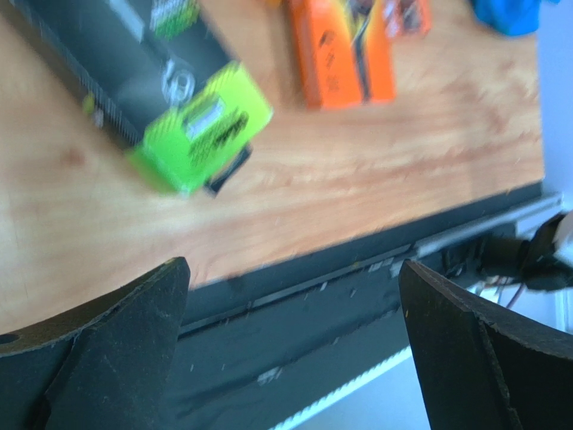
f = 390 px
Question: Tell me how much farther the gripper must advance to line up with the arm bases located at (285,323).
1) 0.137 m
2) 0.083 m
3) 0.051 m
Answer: 2

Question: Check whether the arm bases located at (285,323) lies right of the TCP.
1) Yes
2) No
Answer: 2

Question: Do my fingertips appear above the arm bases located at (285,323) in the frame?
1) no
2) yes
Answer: 2

